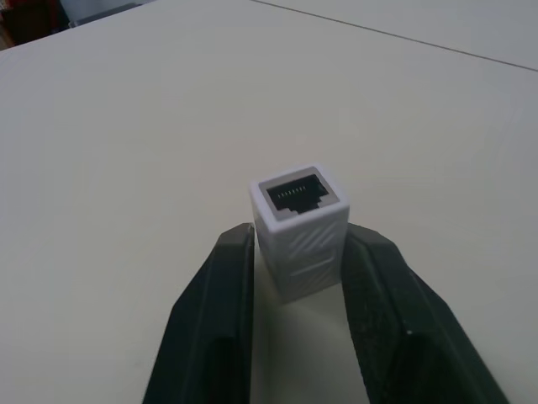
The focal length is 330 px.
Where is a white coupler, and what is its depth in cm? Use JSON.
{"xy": [300, 228], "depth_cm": 7.9}
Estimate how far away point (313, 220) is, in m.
0.079
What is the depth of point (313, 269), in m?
0.093
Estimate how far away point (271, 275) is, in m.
0.091
